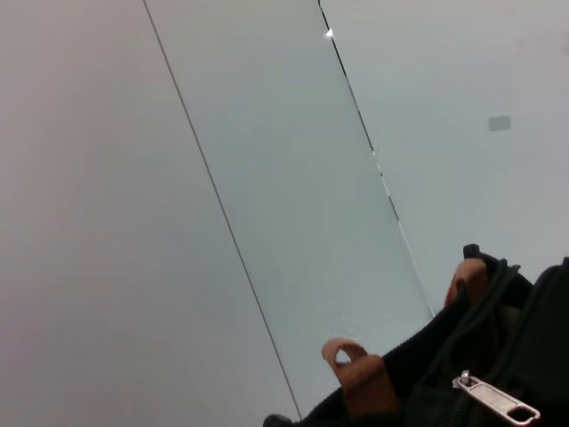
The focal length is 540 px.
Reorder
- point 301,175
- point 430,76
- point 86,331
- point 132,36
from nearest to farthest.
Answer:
point 86,331 → point 132,36 → point 301,175 → point 430,76

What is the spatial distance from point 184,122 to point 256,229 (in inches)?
6.05

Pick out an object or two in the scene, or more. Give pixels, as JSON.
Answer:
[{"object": "bag", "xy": [524, 347]}, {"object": "zipper", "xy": [496, 400]}]

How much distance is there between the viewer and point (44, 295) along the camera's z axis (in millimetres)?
435

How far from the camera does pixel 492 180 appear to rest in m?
0.883

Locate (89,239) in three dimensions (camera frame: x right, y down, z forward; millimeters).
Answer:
(-166, 21, 477)

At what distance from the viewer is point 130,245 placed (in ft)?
1.666

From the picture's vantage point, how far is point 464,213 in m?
0.921

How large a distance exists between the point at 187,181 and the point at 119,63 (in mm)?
136

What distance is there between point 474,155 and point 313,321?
40.4cm

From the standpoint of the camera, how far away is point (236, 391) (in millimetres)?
571

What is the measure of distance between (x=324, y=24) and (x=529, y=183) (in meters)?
0.427

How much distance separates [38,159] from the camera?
0.458 m

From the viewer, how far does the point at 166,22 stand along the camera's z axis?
613 mm

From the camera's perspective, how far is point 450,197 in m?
0.926

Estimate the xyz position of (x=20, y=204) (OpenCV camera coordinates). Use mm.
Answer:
(-206, -9, 437)

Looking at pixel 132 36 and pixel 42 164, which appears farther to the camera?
pixel 132 36

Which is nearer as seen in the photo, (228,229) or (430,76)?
(228,229)
